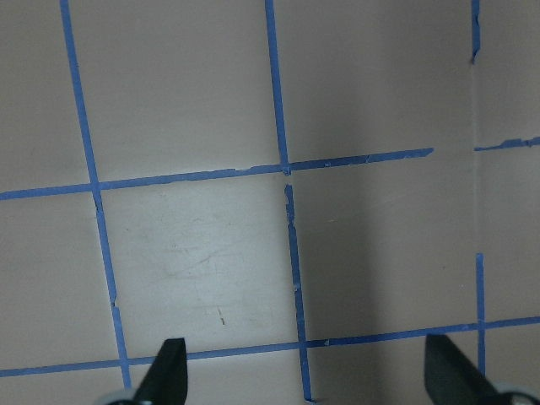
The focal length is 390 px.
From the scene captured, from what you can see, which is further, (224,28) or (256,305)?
(256,305)

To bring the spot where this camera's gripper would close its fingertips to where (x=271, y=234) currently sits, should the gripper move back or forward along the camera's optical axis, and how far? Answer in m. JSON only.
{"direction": "forward", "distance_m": 0.345}

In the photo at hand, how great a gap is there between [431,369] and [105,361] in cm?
50.7

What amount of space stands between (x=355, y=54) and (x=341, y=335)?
0.363 metres

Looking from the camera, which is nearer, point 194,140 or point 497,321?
point 194,140

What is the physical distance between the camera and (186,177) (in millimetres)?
493

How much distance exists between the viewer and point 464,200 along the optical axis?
50.3 centimetres

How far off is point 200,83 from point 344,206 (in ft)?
0.774

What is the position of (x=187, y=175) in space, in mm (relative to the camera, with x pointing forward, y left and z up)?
(493, 107, 37)

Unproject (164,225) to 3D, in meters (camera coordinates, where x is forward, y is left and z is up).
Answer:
(0.502, 0.138, -0.028)

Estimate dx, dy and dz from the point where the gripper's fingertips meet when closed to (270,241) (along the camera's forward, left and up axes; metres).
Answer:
(0.347, 0.015, 0.009)

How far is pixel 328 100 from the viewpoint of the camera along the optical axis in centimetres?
48.1

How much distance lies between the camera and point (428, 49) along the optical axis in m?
0.474

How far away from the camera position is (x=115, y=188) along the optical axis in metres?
0.494

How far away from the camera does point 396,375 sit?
1.765 feet

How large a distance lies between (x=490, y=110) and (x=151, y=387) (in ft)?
1.679

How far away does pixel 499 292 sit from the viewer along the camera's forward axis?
52.2 cm

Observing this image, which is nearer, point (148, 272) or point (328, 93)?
point (328, 93)

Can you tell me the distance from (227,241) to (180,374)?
371 mm

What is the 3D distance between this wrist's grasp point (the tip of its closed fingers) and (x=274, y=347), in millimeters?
393

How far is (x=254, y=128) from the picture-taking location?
1.592ft

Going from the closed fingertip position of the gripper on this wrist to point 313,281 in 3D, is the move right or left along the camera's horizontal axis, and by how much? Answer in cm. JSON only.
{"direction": "right", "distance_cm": 4.2}

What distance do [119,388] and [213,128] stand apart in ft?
1.233

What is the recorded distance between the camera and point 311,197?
499 millimetres

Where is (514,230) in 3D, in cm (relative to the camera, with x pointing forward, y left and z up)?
(51.0, -31.6, -3.5)
